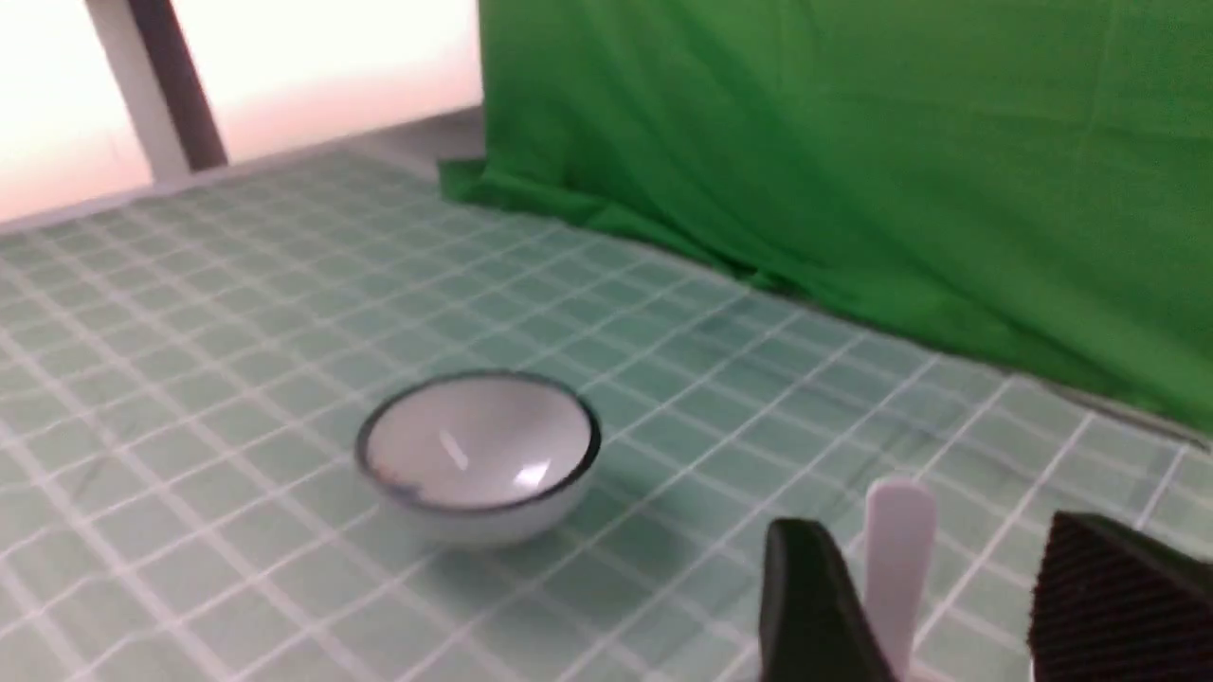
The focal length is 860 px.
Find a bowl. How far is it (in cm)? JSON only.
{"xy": [478, 443], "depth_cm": 43.1}
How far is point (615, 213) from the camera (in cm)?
71.8
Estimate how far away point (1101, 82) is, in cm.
46.5
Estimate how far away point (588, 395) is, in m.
0.512
